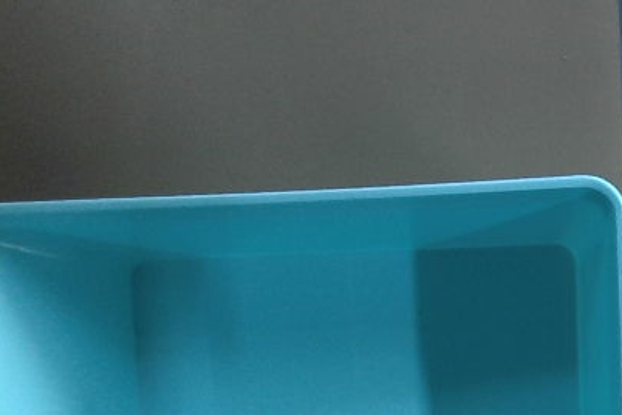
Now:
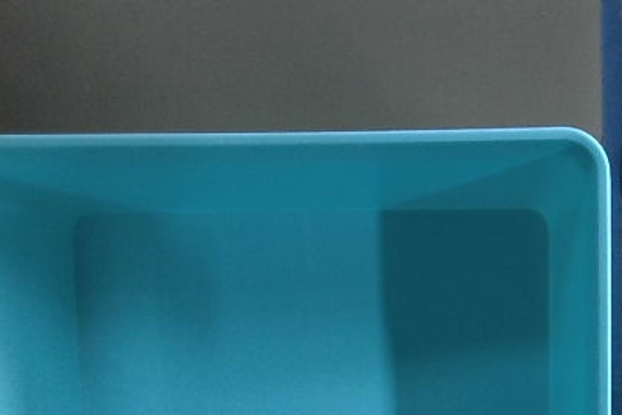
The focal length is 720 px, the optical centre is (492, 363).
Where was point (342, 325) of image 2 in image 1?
[381, 359]
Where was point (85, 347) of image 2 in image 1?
[144, 384]
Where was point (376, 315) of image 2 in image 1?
[413, 348]
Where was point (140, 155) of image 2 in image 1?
[192, 212]
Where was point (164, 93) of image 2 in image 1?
[213, 147]
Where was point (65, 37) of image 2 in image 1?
[123, 99]
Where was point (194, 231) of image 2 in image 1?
[242, 274]
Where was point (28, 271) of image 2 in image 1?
[92, 316]
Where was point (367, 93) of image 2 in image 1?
[400, 140]
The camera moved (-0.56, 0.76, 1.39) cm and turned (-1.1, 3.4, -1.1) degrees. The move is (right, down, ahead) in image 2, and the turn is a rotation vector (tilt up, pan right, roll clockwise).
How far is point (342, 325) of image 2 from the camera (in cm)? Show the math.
Match in image 1: (381, 359)
Lens distortion: small
Corrected for the turn = (381, 359) rotated by (1.1, -3.4, 1.1) degrees = (337, 342)
Shift in y = 342 - 325 = 17 px
Pixels from centre = 342 - 363 = -21 px
Depth = (focal length × move down - pixels from centre × move ahead) / shift = (720 × 0.76 - (-21) × 1.39) / 17 = (547.2 - (-29.19)) / 17 = 576.39 / 17 = 33.9 cm
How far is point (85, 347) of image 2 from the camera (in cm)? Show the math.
Match in image 1: (144, 384)
Lens distortion: small
Corrected for the turn = (144, 384) rotated by (1.1, -3.4, 1.1) degrees = (90, 363)
Shift in y = 363 - 347 = 16 px
Pixels from centre = 363 - 363 = 0 px
Depth = (focal length × move down - pixels from centre × move ahead) / shift = (720 × 0.76 - 0 × 1.39) / 16 = (547.2 - 0) / 16 = 547.2 / 16 = 34.2 cm
